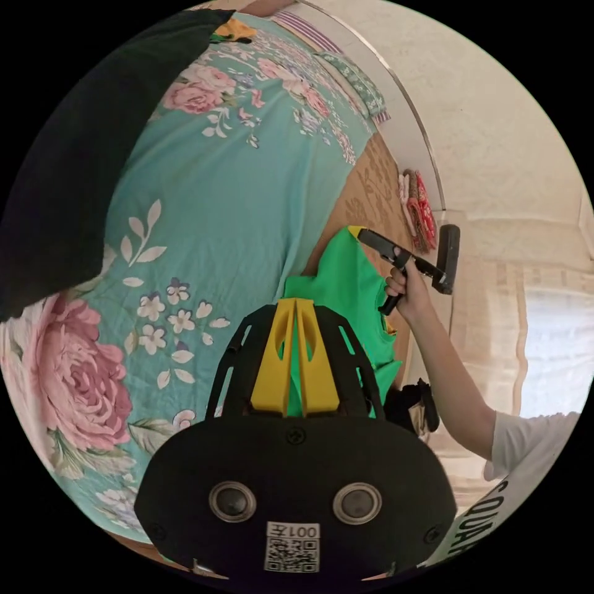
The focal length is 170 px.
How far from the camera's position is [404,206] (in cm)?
95.5

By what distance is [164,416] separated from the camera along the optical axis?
10.5 centimetres

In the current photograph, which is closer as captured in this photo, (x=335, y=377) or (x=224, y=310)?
(x=335, y=377)

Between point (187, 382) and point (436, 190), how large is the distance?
1957 mm

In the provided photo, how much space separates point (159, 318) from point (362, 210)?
20.22 inches

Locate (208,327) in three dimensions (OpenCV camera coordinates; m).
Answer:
(-0.086, 0.023, 0.148)

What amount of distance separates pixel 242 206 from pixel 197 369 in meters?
0.176

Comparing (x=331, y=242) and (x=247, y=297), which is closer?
(x=247, y=297)

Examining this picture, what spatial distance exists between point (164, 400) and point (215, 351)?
68 millimetres

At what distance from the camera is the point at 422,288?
0.862ft

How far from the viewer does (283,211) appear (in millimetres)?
219

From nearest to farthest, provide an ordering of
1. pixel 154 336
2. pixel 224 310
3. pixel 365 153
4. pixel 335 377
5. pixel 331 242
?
pixel 335 377 < pixel 154 336 < pixel 224 310 < pixel 331 242 < pixel 365 153

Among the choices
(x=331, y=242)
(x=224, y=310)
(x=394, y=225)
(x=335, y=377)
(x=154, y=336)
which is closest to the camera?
(x=335, y=377)

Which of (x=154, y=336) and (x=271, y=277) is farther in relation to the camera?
(x=271, y=277)

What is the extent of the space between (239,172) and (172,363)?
21.5 centimetres

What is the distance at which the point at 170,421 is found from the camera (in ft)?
0.354

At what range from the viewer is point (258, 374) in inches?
2.84

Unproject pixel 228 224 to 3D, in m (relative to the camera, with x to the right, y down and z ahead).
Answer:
(-0.076, -0.081, 0.163)

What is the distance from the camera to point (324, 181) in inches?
11.66

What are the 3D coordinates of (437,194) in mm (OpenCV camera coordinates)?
(1258, -985, 1110)

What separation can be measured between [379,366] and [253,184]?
0.556 metres

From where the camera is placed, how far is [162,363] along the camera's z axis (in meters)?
0.114

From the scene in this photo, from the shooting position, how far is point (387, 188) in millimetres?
719
